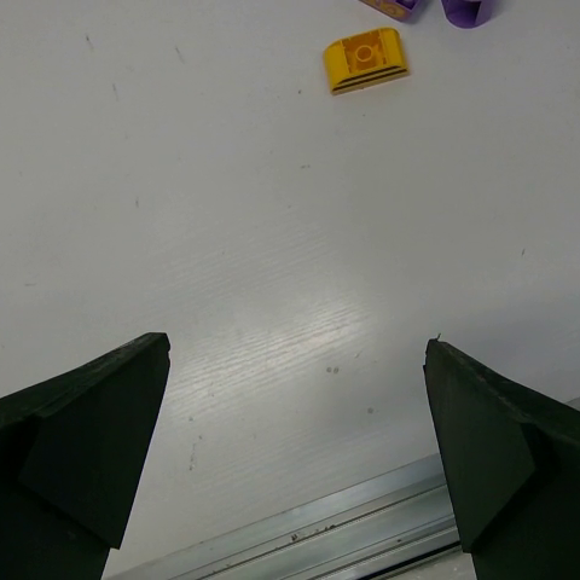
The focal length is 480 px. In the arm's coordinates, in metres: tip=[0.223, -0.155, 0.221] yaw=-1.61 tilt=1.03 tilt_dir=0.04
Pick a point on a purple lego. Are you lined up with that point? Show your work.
Purple lego: at (473, 17)
Where the gripper would land if it went straight down: (338, 356)
Offset right in the image ~ 0.103 m
Offset up in the image ~ 0.258 m
Image right, in the arm's axes = (cos(yaw), sin(yaw)) = (cos(-1.61), sin(-1.61)) = (-0.039, -0.999)
Image up, in the arm's axes = (-sin(yaw), cos(yaw)) = (0.999, -0.039)
Move = offset right * image right + offset up * image up = 0.103 * (-0.039, -0.999) + 0.258 * (0.999, -0.039) = (0.254, -0.113) m
Target = tip + move = (0.223, -0.155) + (0.254, -0.113) = (0.477, -0.268) m
Distance to move = sqrt(0.254**2 + (-0.113)**2) = 0.278 m
Lined up (within 0.02 m)? 0.278 >= 0.02, so no
